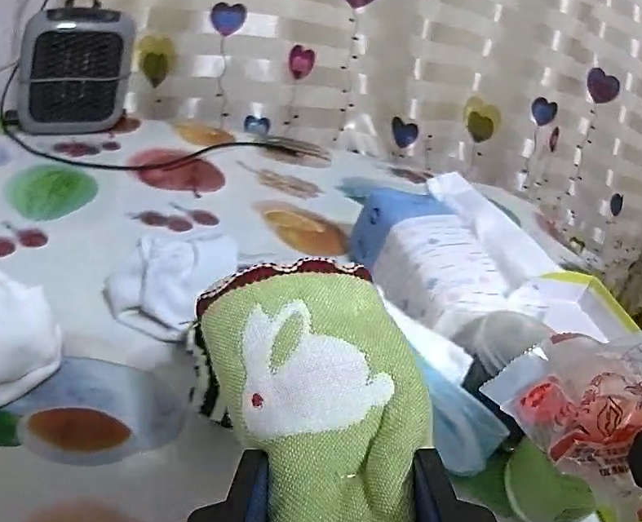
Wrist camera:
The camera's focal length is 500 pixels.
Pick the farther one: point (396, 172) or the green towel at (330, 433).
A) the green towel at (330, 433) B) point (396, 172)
B
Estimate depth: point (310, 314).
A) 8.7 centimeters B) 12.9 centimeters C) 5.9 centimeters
B
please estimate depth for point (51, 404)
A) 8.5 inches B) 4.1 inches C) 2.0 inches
A
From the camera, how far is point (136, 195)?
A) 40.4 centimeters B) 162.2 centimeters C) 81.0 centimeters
A
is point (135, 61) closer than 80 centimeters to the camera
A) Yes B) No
A
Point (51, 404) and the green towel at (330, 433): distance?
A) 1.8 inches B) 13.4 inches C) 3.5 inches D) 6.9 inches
D
